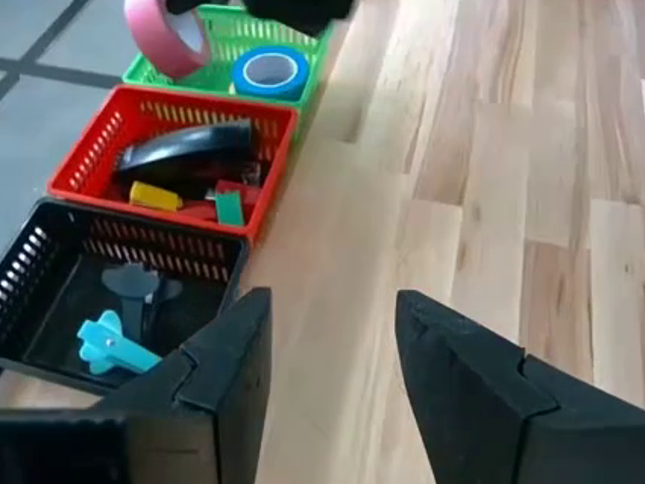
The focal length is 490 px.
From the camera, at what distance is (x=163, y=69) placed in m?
0.322

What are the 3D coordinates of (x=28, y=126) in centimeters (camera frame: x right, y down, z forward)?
(-98.4, -38.5, 156.9)

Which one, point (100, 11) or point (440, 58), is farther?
point (100, 11)

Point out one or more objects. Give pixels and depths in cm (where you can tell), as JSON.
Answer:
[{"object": "blue tape roll", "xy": [267, 73], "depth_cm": 38.9}, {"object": "green basket", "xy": [287, 34]}, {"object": "black stapler", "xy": [188, 149], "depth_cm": 34.6}, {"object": "red basket", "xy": [91, 163], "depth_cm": 35.7}]

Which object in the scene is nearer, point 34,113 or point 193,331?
point 193,331

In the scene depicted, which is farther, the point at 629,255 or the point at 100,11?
the point at 100,11

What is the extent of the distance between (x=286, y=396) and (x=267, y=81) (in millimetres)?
238

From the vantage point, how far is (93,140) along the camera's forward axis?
35.6 cm

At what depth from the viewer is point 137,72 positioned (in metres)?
0.395

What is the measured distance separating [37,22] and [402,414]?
2.175 m

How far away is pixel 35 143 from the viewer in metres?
1.530

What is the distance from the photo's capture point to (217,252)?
31.7 centimetres

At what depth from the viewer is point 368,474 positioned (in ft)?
0.923

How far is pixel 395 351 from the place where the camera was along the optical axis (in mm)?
319

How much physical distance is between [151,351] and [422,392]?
26.6 cm

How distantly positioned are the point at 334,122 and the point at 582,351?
0.256 meters

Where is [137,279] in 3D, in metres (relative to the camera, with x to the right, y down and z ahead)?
(-0.117, 0.024, 0.303)

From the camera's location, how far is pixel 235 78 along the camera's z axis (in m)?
0.384
